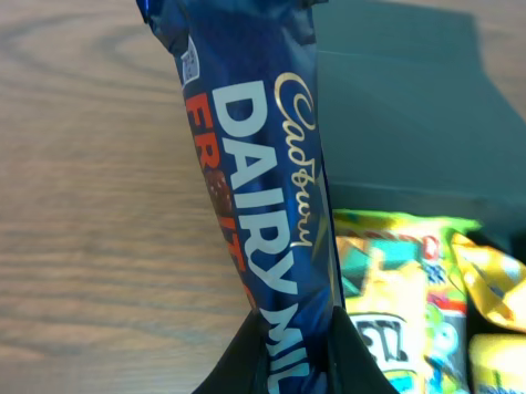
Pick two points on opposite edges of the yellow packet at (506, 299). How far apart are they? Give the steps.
Physical size ≈ 4.5 cm
Edge pixels: (495, 323), (524, 265)
Apparent size = √((524 − 495)² + (323 − 265)²) = 65 px
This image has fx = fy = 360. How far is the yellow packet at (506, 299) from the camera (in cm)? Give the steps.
Depth = focal length × physical size ÷ apparent size = 360 × 4.5 ÷ 65 = 24.9 cm
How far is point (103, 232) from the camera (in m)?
0.265
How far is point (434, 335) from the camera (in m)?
0.252
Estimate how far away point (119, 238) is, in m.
0.265
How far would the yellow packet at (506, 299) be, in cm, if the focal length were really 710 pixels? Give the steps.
Depth = focal length × physical size ÷ apparent size = 710 × 4.5 ÷ 65 = 49.2 cm
